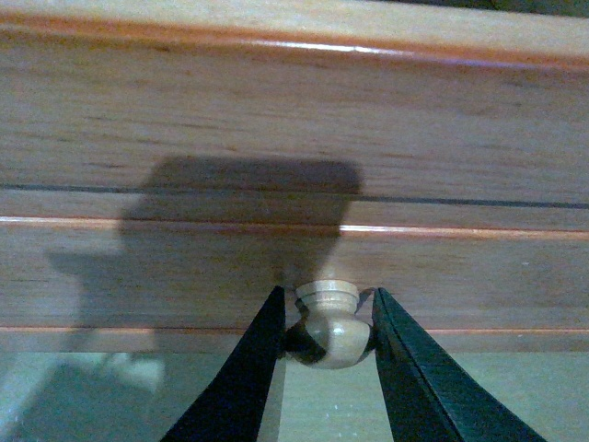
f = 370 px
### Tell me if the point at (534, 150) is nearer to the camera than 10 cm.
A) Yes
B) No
A

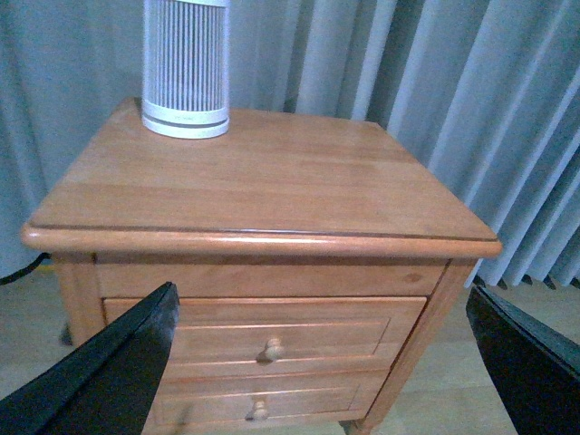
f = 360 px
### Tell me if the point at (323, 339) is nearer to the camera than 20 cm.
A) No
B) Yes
A

